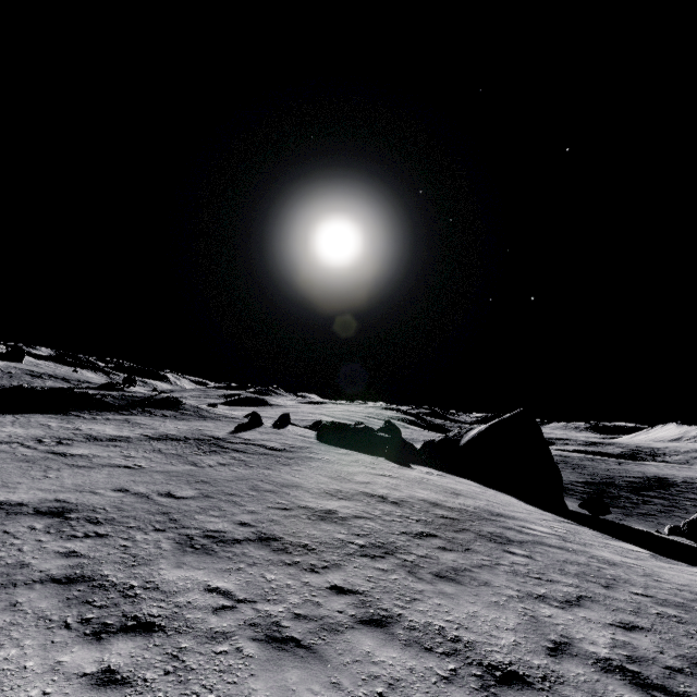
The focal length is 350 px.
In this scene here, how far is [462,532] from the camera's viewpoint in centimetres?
1176

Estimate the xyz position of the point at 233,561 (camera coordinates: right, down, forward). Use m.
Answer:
(-2.65, 4.90, 8.02)

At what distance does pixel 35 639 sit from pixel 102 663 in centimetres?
121

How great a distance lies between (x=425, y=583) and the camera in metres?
7.92

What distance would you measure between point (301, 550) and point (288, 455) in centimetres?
1310

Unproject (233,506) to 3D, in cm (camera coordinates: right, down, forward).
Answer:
(-386, 532, 1170)

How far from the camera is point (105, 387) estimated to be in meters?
44.5

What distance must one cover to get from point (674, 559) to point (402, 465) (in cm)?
1433

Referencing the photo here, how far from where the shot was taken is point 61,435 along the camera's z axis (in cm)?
2106

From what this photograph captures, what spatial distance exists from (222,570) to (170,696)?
3.28 m

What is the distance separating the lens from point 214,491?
43.1ft

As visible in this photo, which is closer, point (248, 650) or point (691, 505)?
point (248, 650)

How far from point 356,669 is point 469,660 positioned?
189 cm

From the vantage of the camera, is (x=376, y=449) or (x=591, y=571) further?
(x=376, y=449)

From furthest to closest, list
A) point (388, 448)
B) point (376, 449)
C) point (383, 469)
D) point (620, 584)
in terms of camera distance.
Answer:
point (376, 449)
point (388, 448)
point (383, 469)
point (620, 584)

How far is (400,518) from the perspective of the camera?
1237cm

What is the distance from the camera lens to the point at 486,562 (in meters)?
9.45

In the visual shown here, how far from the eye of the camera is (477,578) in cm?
841

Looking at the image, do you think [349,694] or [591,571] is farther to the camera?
[591,571]

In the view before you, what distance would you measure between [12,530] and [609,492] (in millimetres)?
59198

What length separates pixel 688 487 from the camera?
2013 inches

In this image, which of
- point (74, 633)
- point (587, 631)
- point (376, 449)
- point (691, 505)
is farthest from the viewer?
point (691, 505)

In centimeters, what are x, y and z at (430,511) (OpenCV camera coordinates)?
(326, 645, 1380)
